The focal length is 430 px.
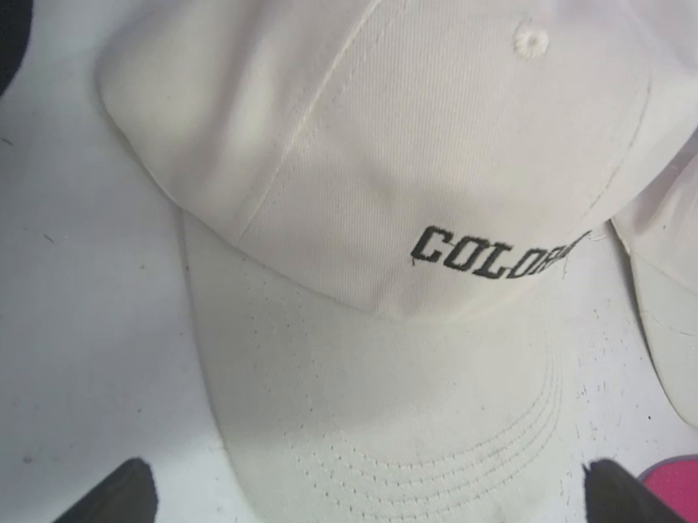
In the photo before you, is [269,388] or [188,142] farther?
[269,388]

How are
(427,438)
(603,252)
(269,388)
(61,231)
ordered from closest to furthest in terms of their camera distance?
(61,231), (269,388), (427,438), (603,252)

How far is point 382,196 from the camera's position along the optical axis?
128 millimetres

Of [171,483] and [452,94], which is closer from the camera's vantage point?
[452,94]

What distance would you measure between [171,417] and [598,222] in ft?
0.480

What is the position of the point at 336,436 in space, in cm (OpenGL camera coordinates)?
(-0.4, -5.9, -16.2)

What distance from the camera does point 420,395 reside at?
0.181 metres

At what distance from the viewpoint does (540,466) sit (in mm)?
205

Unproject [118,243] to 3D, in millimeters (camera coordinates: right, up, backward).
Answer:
(-71, 6, -139)

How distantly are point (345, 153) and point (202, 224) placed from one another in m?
0.059

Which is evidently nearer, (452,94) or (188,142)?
(452,94)

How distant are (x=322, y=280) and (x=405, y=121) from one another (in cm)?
5.8

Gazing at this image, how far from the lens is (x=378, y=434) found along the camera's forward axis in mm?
170

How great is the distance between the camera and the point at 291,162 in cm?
12.6

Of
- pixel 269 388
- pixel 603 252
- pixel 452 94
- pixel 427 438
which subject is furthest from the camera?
pixel 603 252

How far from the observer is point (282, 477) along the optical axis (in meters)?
0.152

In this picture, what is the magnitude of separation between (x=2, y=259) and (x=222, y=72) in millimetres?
77

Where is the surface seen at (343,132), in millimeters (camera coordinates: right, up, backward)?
(-1, 34, -120)

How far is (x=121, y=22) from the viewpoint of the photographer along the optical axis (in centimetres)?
14.9

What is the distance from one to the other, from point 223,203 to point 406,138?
0.195 ft

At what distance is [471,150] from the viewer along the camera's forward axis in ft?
0.390

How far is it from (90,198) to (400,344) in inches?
4.72

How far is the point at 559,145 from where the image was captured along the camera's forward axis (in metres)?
0.120
